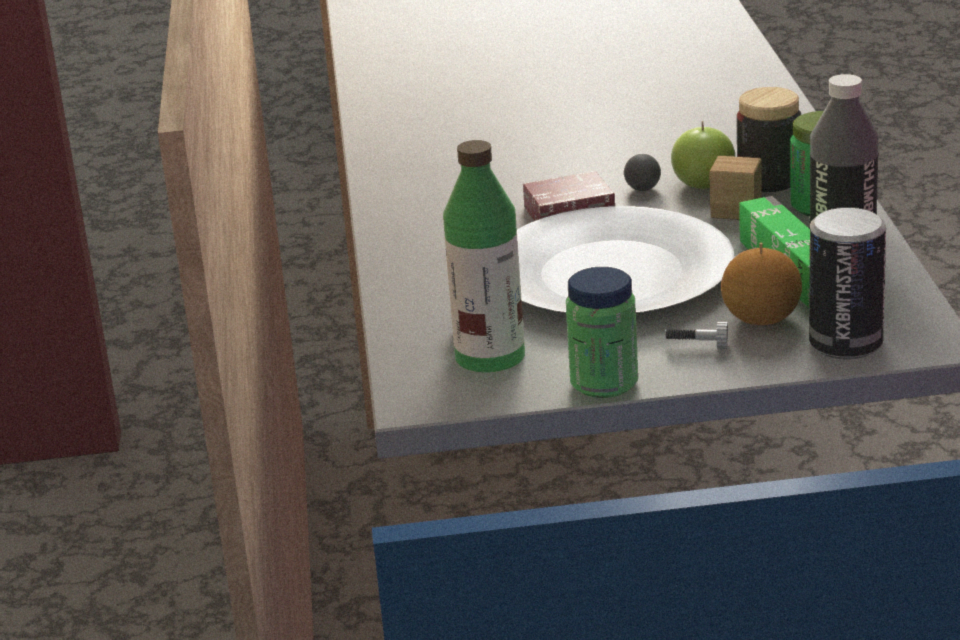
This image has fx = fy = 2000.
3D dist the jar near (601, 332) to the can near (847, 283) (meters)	0.2
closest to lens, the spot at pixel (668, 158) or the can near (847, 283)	can near (847, 283)
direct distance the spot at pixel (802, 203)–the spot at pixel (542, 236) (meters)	0.3
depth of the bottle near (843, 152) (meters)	1.9
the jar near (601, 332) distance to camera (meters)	1.7
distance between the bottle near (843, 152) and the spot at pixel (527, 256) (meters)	0.3
